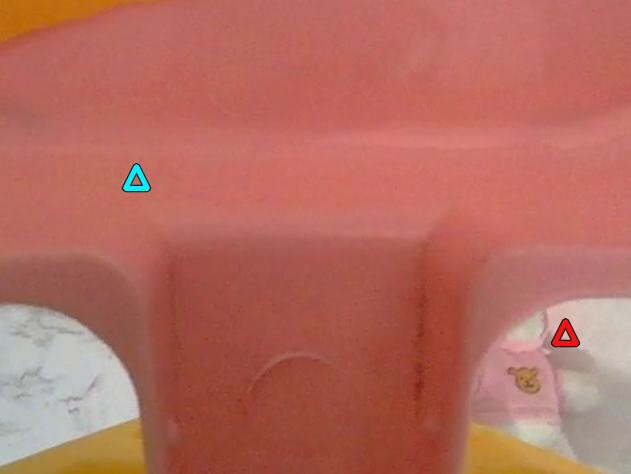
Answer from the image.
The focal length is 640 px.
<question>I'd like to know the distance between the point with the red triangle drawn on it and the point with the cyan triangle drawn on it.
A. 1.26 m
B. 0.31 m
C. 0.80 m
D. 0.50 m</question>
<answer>C. 0.80 m</answer>
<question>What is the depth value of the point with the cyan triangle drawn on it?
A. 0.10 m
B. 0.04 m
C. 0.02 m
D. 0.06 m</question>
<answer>D. 0.06 m</answer>
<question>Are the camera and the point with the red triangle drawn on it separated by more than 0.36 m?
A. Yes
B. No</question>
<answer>A. Yes</answer>
